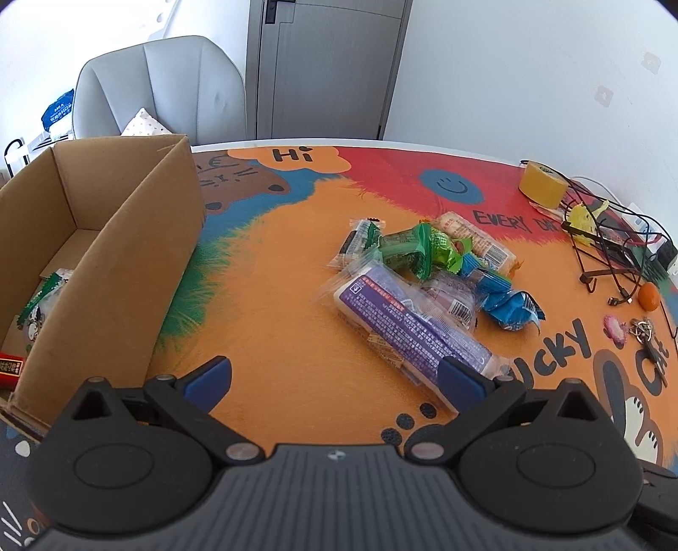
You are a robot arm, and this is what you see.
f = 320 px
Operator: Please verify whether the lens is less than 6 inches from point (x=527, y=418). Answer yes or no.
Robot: Yes.
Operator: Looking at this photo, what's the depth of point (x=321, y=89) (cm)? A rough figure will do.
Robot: Depth: 157 centimeters.
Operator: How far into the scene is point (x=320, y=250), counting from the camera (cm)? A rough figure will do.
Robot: It's 27 centimeters away.
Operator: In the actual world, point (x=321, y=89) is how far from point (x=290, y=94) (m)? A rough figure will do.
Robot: Approximately 0.18 meters.
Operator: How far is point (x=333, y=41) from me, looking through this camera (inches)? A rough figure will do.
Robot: Close to 53 inches.
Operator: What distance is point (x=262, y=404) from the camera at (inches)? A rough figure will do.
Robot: I'd say 7 inches.
